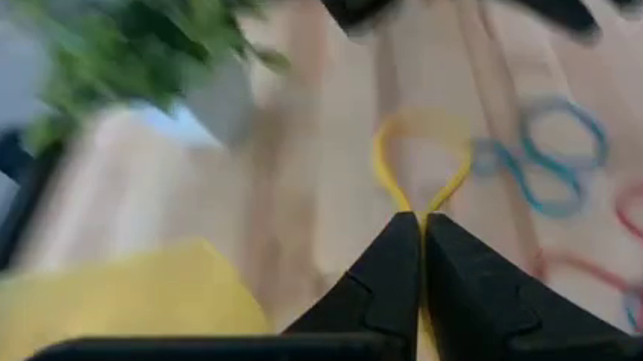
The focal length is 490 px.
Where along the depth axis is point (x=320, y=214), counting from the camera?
The depth is 32 cm.
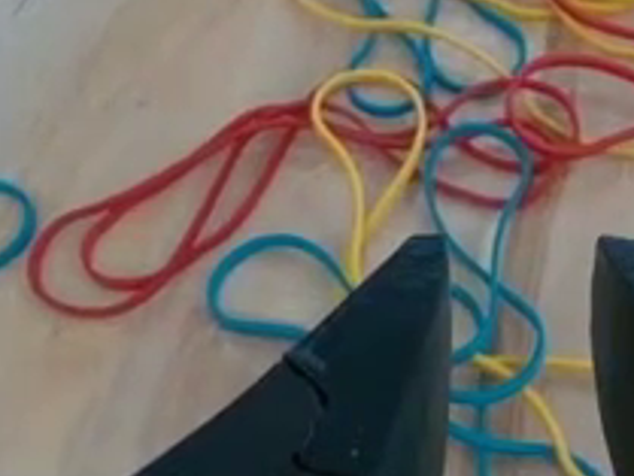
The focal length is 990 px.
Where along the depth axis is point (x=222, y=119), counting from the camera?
The depth is 28 cm.
